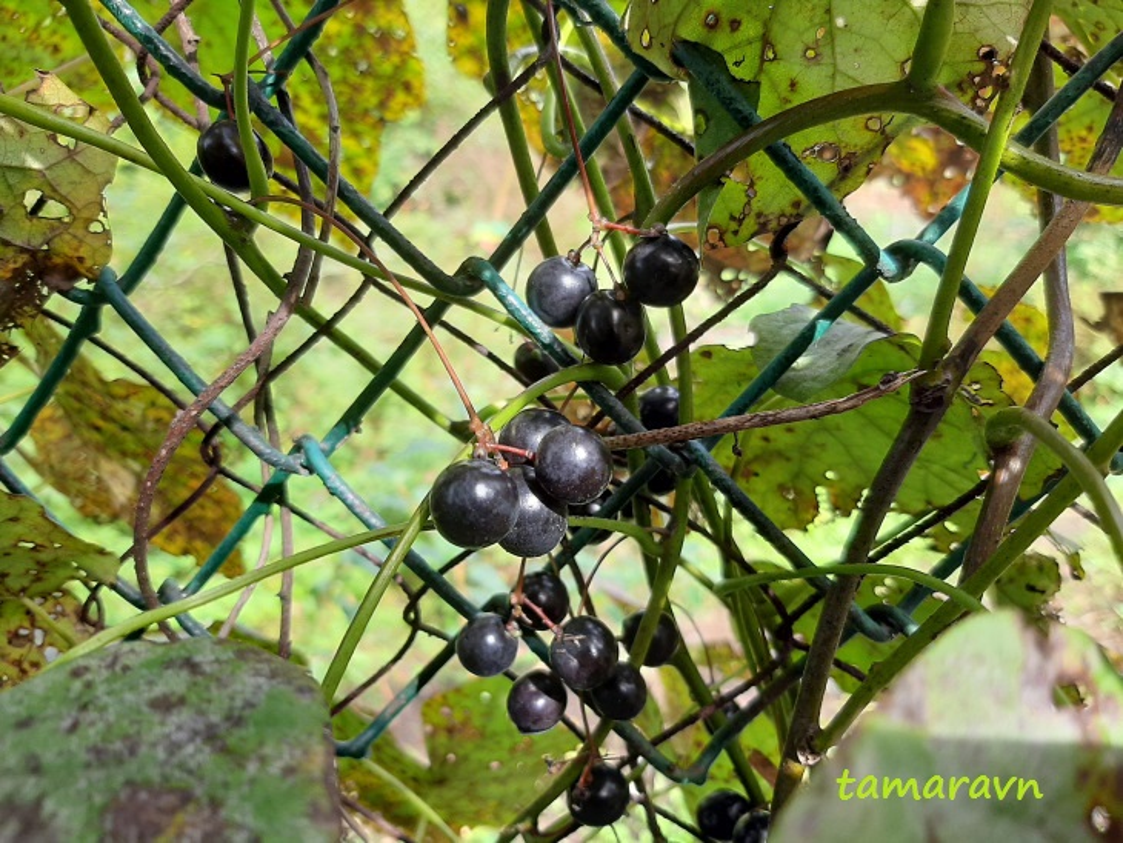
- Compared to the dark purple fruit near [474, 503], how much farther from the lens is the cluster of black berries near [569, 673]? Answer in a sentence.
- The additional distance from the camera to the cluster of black berries near [569, 673], beyond the dark purple fruit near [474, 503], is 4.3 centimetres.
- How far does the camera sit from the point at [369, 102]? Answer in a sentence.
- From the look of it, the point at [369, 102] is 33.4 centimetres from the camera.
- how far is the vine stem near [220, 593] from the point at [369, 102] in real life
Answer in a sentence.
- The vector from the point at [369, 102] to the vine stem near [220, 593] has a length of 14.4 centimetres.
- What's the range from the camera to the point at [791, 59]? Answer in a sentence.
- The camera is separated from the point at [791, 59] by 24.0 centimetres.
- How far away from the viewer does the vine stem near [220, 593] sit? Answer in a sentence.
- In camera coordinates, the vine stem near [220, 593] has a depth of 22.2 centimetres.
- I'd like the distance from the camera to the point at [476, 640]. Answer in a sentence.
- The camera sees the point at [476, 640] at a depth of 24.6 centimetres.
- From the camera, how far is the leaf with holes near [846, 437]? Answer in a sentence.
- From the lens, the leaf with holes near [846, 437] is about 29.2 centimetres away.
